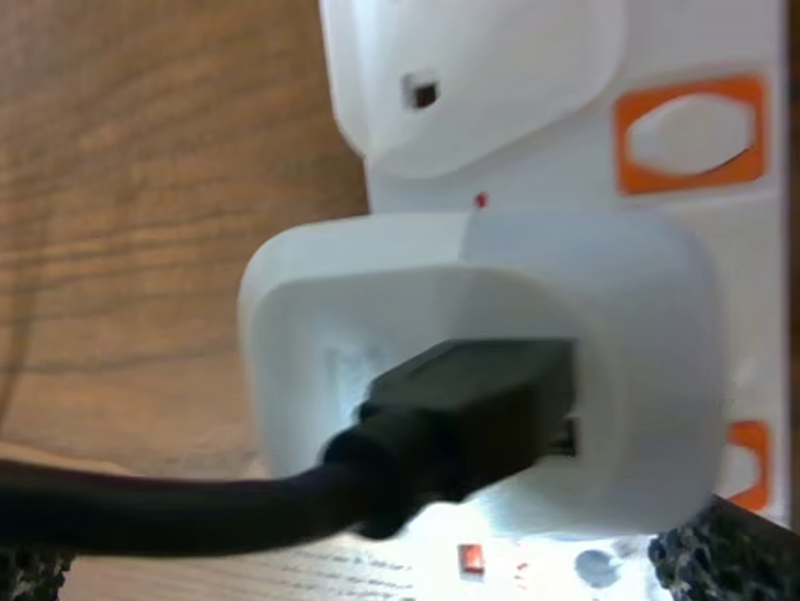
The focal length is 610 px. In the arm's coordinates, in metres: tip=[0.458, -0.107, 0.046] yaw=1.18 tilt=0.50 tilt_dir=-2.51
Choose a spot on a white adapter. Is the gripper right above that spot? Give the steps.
White adapter: pixel (369, 287)
Going straight down, the gripper lands at: (432, 441)
Offset right in the picture ≈ 0.007 m (measured parallel to the ground, though from here the point appears left of the landing spot)
Offset up in the picture ≈ 0.043 m
Picture right, in the arm's axes = (cos(yaw), sin(yaw)) = (cos(1.18), sin(1.18)) = (0.381, 0.925)
Picture up, in the arm's axes = (-sin(yaw), cos(yaw)) = (-0.925, 0.381)
Move = offset right × picture right + offset up × picture up = 0.007 × (0.381, 0.925) + 0.043 × (-0.925, 0.381) = (-0.037, 0.023) m
Target = tip + move = (0.458, -0.107) + (-0.037, 0.023) = (0.421, -0.084) m
Length of the move = √((-0.037)² + 0.023²) = 0.044 m
Lined up (within 0.02 m)? 0.044 ≥ 0.02, so no
